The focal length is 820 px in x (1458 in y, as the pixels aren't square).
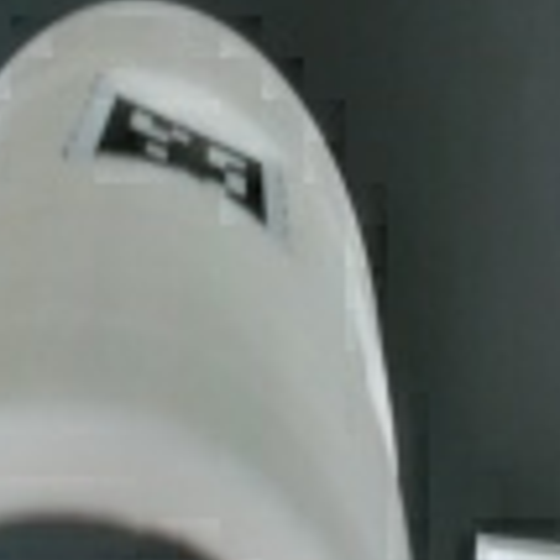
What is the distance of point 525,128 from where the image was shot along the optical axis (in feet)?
0.854

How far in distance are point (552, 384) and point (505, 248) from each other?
0.031 metres

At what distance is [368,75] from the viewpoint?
0.253 m

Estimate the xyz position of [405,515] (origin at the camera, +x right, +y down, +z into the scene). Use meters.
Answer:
(0.040, 0.042, 0.260)

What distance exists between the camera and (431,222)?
25.8 centimetres

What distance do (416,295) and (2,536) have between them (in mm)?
128

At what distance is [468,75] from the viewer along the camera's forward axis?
0.257 metres

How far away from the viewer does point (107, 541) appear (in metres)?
0.248

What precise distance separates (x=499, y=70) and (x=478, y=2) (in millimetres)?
14

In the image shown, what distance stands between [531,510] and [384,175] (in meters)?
0.080

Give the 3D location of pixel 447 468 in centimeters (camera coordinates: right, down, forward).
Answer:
(5.4, 3.4, 26.2)

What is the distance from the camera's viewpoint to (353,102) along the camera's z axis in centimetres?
25.2

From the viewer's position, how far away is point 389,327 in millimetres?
257

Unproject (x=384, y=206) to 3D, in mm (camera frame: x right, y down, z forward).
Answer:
(33, -13, 255)

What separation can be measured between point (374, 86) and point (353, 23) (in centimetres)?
1.2

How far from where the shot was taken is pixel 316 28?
9.83 inches

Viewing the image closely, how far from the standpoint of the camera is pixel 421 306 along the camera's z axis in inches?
10.17
